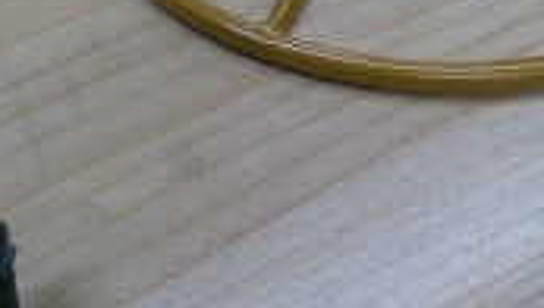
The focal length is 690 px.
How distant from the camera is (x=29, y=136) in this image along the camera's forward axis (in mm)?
160

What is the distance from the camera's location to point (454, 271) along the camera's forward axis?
14.0cm

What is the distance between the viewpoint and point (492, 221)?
0.477 ft

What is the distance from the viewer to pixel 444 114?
0.525 ft

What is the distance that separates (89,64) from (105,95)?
0.011 meters

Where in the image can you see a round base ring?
[432,67]

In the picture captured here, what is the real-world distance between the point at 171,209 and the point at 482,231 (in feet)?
0.221

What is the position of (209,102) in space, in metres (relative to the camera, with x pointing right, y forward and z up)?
(-0.015, 0.164, 0.012)

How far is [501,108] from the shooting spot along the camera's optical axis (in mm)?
160

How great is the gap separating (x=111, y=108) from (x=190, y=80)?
0.020 metres

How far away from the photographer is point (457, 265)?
0.140 metres

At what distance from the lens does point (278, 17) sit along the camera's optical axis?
0.171 meters

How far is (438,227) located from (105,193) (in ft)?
0.241

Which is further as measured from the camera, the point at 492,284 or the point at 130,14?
the point at 130,14

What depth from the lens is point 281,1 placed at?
17.5 cm

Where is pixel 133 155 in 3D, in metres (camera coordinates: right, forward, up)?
(-0.031, 0.157, -0.001)
